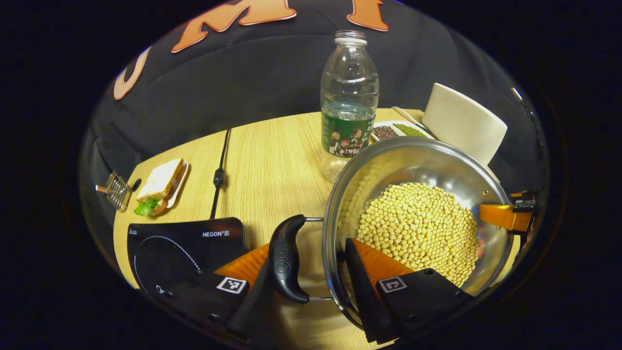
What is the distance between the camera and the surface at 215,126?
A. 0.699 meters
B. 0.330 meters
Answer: B. 0.330 meters
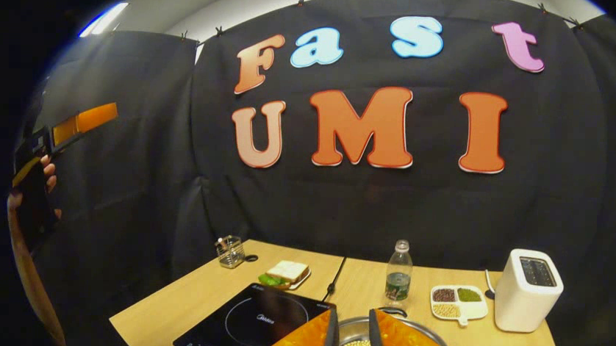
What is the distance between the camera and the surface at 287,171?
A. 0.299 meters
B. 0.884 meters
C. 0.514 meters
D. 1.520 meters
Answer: B. 0.884 meters
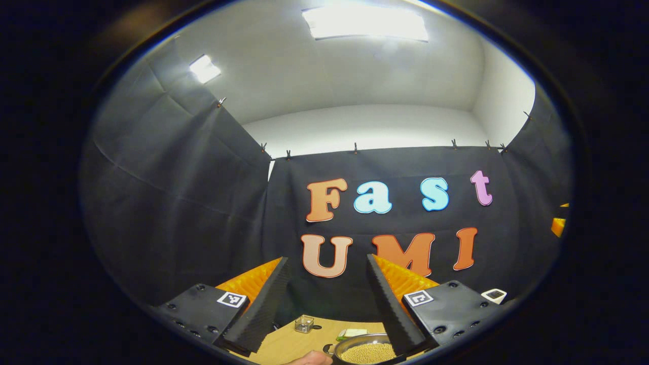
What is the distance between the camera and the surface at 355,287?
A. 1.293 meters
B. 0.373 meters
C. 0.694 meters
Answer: C. 0.694 meters
